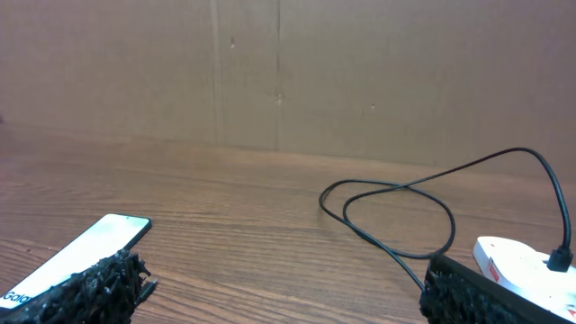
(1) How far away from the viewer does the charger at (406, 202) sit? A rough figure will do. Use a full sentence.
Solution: The distance from the camera to the charger at (406, 202) comes out to 47 centimetres.
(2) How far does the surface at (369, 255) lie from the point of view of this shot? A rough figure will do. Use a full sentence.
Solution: The distance from the camera to the surface at (369, 255) is 36 centimetres.
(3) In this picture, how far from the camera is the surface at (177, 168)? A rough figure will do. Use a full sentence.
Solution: From the viewpoint of this photo, the surface at (177, 168) is 58 centimetres away.
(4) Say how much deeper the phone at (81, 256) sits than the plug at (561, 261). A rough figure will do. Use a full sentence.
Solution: The depth of the phone at (81, 256) exceeds that of the plug at (561, 261) by 6 centimetres.
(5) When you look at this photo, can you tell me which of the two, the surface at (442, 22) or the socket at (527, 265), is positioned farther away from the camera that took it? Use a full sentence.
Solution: Comparing the socket at (527, 265) and the surface at (442, 22), the more distant object is the surface at (442, 22).
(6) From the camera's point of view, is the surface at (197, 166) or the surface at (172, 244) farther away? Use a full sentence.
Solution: When the surface at (172, 244) and the surface at (197, 166) are compared by camera distance, the farther is the surface at (197, 166).
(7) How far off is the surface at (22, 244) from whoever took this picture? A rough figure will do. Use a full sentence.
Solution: From the lens, the surface at (22, 244) is about 38 centimetres away.
